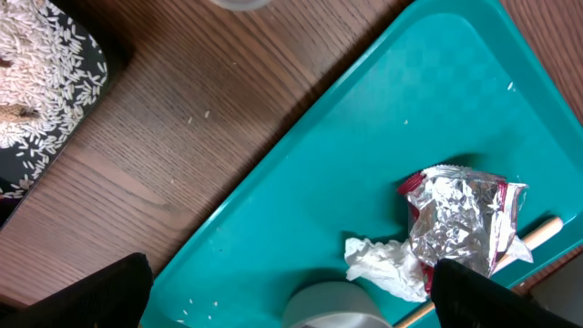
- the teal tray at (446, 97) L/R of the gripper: Right
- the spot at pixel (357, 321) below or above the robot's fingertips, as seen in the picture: Below
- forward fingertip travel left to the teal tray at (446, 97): 158 millimeters
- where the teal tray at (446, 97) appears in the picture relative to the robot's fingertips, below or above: Above
